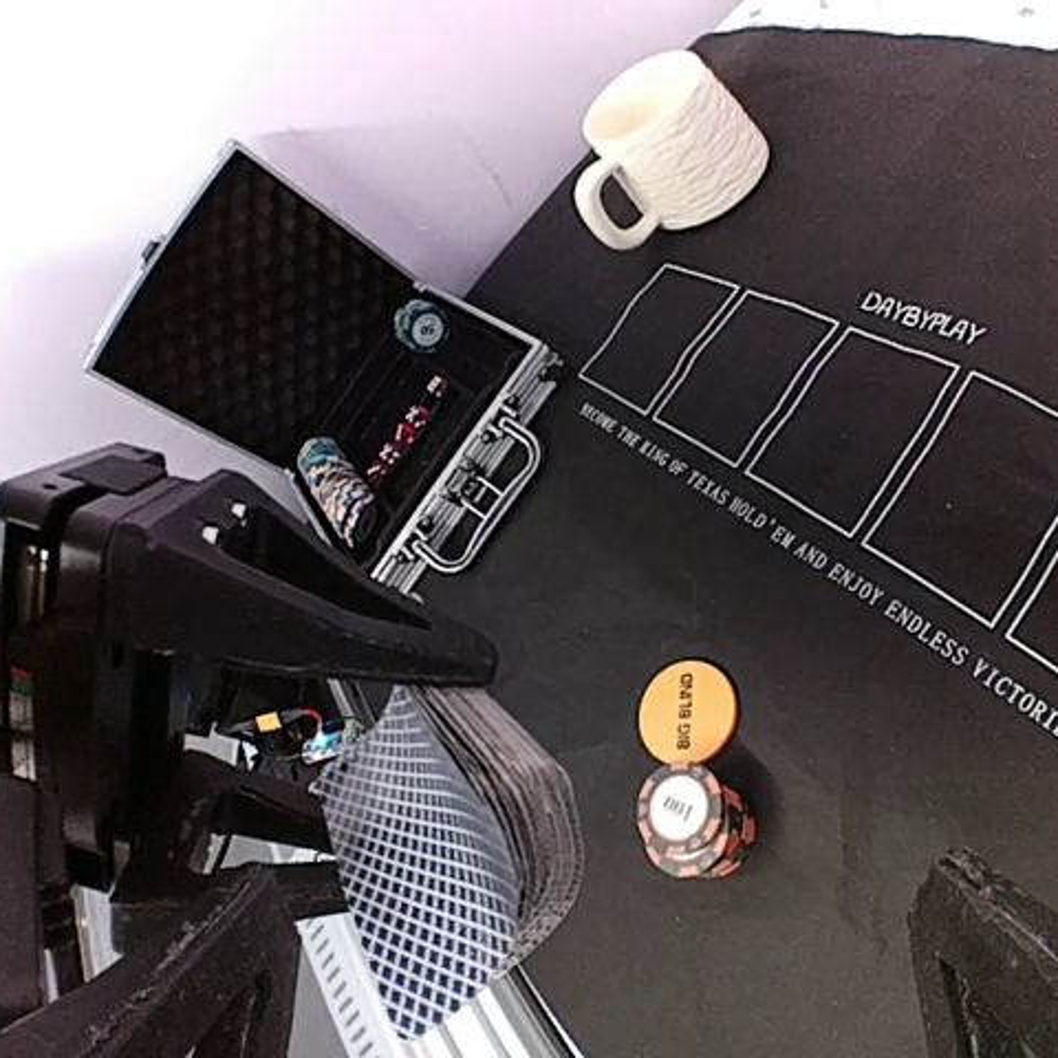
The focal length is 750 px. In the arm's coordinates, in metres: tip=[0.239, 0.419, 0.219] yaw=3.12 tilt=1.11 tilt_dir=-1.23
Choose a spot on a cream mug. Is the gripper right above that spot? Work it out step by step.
Cream mug: pixel (671, 133)
Going straight down, the gripper lands at: (932, 897)
Gap right in the picture: about -0.028 m
Gap up in the picture: about 0.406 m
Picture right, in the arm's axes = (cos(yaw), sin(yaw)) = (cos(3.12), sin(3.12)) = (-1.000, 0.022)
Picture up, in the arm's axes = (-sin(yaw), cos(yaw)) = (-0.022, -1.000)
Move = gap right * picture right + gap up * picture up = -0.028 * (-1.000, 0.022) + 0.406 * (-0.022, -1.000) = (0.019, -0.407) m
New position = tip + move = (0.239, 0.419) + (0.019, -0.407) = (0.258, 0.012) m
Length of the move = sqrt(0.019^2 + (-0.407)^2) = 0.407 m
Lined up (within 0.02 m)? 0.407 >= 0.02, so no
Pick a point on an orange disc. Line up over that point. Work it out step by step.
Orange disc: pixel (691, 699)
Going straight down, the gripper lands at: (932, 897)
Gap right in the picture: about -0.094 m
Gap up in the picture: about 0.102 m
Picture right, in the arm's axes = (cos(yaw), sin(yaw)) = (cos(3.12), sin(3.12)) = (-1.000, 0.022)
Picture up, in the arm's axes = (-sin(yaw), cos(yaw)) = (-0.022, -1.000)
Move = gap right * picture right + gap up * picture up = -0.094 * (-1.000, 0.022) + 0.102 * (-0.022, -1.000) = (0.092, -0.104) m
New position = tip + move = (0.239, 0.419) + (0.092, -0.104) = (0.331, 0.315) m
Length of the move = sqrt(0.092^2 + (-0.104)^2) = 0.139 m
Lined up before moving (within 0.02 m)? 0.139 >= 0.02, so no
